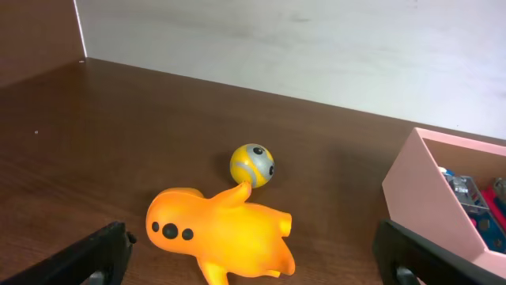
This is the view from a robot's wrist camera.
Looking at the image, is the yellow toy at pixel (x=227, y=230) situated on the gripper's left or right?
Relative to my fingers, the yellow toy at pixel (x=227, y=230) is on my left.
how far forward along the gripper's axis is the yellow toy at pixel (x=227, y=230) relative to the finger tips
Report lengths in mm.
In the pointing direction, the distance still to close between the jaws and the yellow toy at pixel (x=227, y=230) is 95 mm.
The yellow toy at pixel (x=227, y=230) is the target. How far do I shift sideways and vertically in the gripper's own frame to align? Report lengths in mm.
In the gripper's frame, pointing the fingers straight at the yellow toy at pixel (x=227, y=230) calls for a shift of 23 mm left and 94 mm down.
